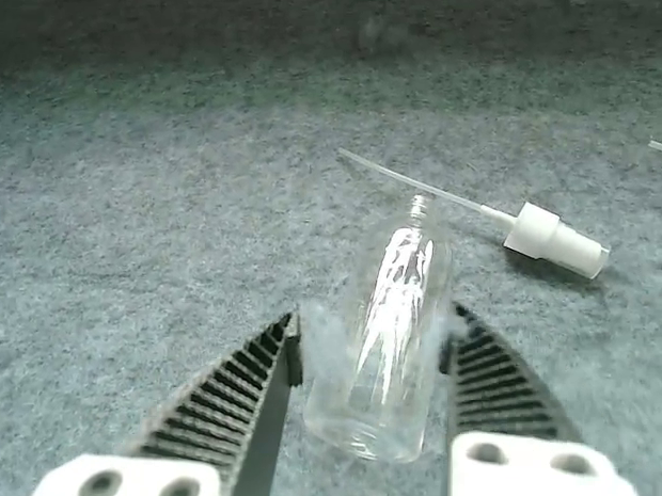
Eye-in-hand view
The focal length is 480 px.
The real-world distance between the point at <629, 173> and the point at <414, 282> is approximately 15.3 centimetres.
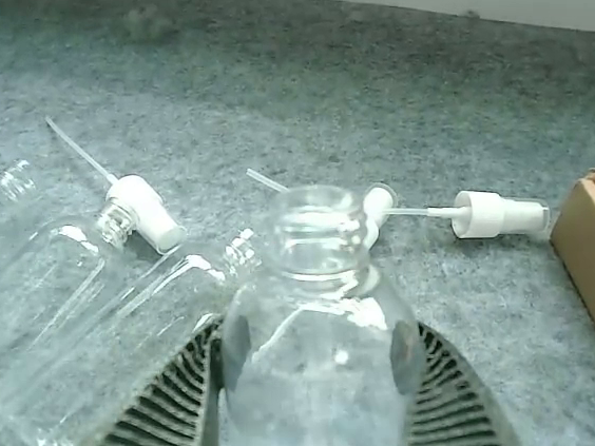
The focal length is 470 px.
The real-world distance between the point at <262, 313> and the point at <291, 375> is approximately 1.5 centimetres.
